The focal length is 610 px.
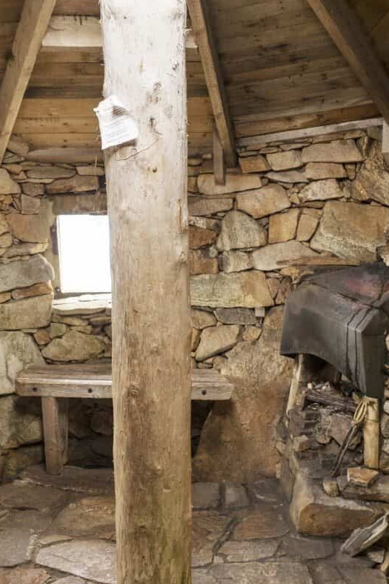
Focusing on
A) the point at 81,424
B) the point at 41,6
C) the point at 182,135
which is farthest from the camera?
the point at 81,424

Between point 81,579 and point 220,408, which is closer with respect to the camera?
point 81,579

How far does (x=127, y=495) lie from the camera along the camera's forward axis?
6.85 feet

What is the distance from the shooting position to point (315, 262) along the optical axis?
4.06 metres

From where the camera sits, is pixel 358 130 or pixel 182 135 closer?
pixel 182 135

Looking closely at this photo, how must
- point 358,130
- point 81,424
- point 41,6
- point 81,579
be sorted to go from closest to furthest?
point 41,6 → point 81,579 → point 358,130 → point 81,424

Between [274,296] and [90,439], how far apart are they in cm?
184

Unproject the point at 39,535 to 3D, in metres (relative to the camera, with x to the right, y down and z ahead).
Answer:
(-0.91, 1.42, 3.64)

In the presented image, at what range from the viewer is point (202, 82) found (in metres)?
3.65

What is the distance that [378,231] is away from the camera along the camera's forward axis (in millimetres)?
3888

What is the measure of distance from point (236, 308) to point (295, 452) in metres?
1.04

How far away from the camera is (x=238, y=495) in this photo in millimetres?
4083

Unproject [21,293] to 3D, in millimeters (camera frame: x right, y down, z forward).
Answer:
(-1233, 11, 4286)

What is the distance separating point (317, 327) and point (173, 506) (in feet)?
6.10

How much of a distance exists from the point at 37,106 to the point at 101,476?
2.57m

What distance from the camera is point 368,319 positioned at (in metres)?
3.28

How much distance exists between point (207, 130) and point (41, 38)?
144 centimetres

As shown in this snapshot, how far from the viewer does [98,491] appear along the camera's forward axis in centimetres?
413

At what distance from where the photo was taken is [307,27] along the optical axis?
3221 millimetres

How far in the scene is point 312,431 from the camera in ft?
12.7

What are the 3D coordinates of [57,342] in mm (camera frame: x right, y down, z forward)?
(-1013, 370, 4490)

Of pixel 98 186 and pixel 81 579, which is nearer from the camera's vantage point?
pixel 81 579

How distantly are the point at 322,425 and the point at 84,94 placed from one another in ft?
8.16
